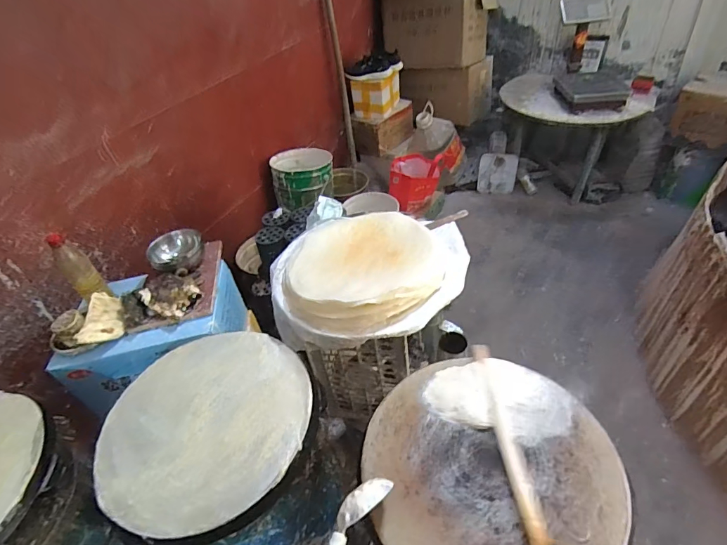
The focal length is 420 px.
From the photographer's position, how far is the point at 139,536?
0.629 meters

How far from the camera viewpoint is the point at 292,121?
228.9 centimetres

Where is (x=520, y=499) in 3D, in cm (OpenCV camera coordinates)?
(21.7, 31.4, 57.3)

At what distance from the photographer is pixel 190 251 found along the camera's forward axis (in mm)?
1126

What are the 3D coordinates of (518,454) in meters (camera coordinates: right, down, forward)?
(0.237, 0.278, 0.635)

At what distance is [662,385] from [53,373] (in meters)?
1.912

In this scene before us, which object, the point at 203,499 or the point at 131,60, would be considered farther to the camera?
the point at 131,60

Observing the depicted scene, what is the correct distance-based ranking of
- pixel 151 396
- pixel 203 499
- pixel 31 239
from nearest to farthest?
pixel 203 499 → pixel 151 396 → pixel 31 239

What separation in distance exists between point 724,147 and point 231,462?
2761 millimetres

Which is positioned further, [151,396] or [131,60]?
[131,60]

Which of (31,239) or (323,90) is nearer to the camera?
(31,239)

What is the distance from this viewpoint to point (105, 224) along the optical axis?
4.625 feet

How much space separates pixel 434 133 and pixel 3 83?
6.845 feet

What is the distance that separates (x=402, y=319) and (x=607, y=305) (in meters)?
1.458

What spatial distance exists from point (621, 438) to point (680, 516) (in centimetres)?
26.5

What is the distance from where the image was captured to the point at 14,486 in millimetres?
701

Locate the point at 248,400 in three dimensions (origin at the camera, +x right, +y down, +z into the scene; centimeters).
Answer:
(-21.2, 23.7, 76.7)

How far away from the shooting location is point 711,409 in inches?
51.92

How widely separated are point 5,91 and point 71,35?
0.838 feet

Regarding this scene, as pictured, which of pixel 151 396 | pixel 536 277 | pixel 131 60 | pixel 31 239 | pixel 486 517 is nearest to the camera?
pixel 486 517

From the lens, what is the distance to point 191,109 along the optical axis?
1642 mm

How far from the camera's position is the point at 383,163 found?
286.7 centimetres

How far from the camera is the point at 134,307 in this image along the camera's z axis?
1021mm
